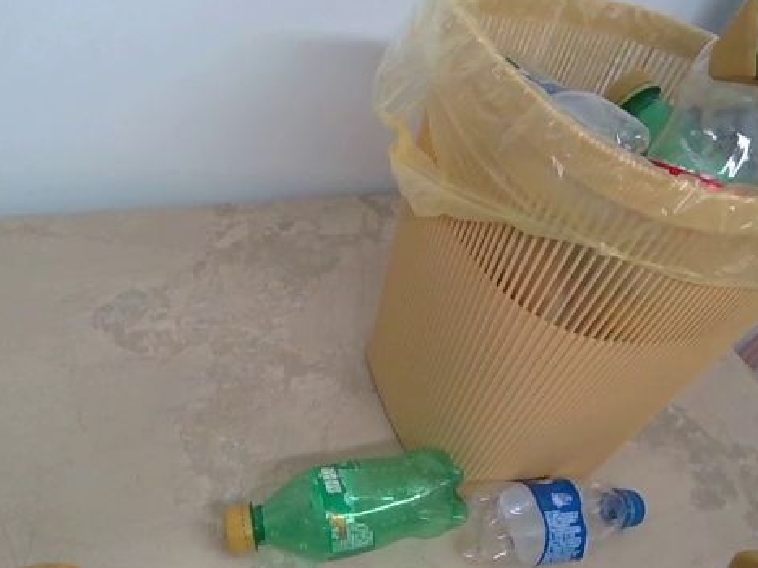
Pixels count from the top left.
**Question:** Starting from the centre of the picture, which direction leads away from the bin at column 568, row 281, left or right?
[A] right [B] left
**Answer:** [B]

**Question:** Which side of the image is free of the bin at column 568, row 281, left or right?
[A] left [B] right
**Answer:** [A]

